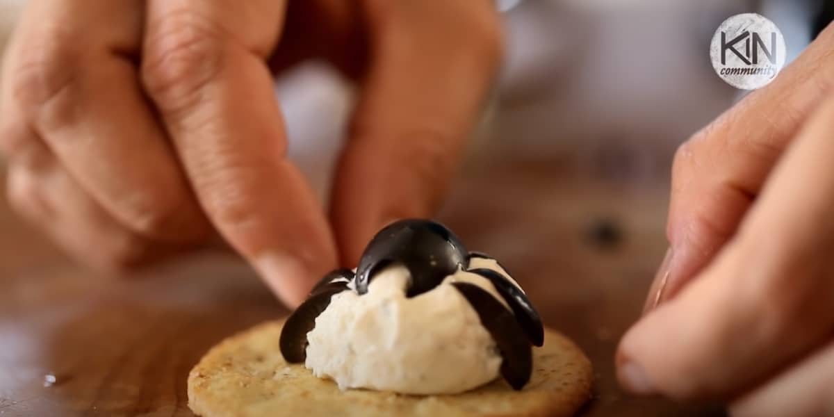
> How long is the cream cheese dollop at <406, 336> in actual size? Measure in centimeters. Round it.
3 cm
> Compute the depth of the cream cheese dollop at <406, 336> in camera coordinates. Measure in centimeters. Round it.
17 cm
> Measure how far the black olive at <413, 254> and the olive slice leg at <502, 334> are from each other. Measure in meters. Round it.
0.02 m
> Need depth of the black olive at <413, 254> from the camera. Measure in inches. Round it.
7 in
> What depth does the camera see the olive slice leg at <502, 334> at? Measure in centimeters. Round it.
18 cm
